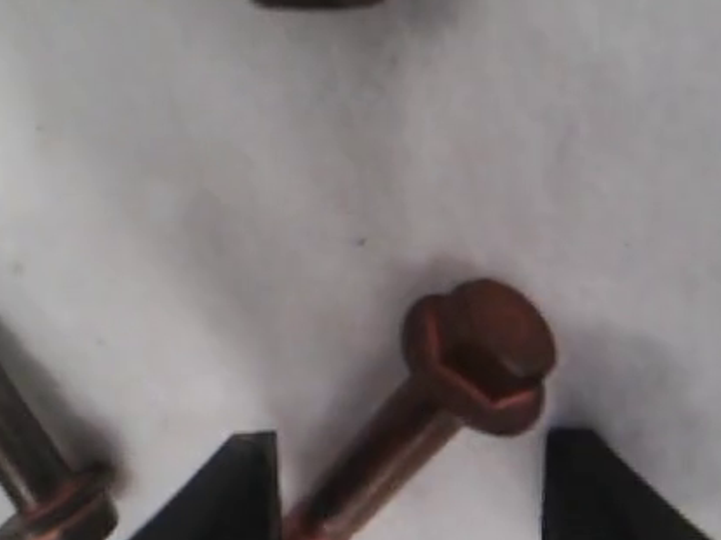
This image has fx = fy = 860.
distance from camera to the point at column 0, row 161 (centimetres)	12
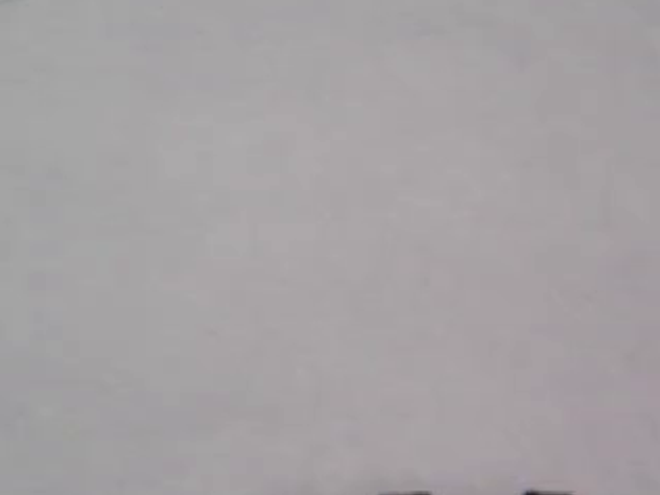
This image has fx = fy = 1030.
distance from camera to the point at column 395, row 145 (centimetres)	26
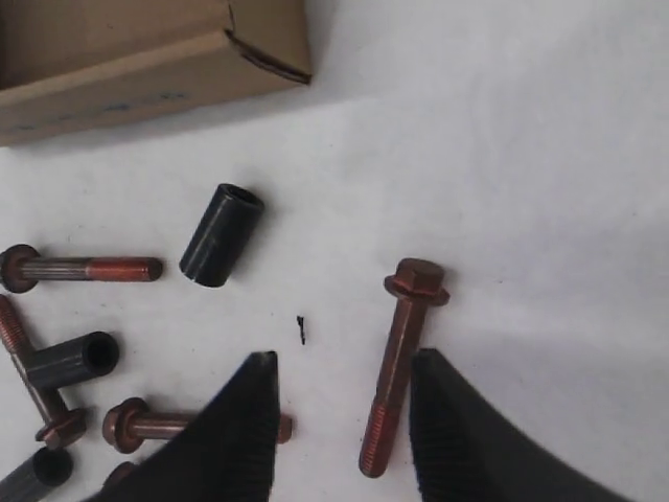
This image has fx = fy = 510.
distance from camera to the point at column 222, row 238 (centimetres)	18
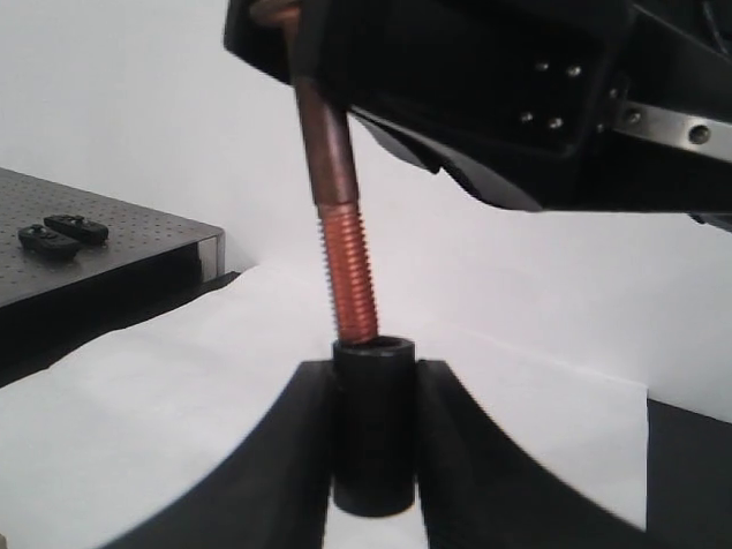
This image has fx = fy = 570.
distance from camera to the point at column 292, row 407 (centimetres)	10
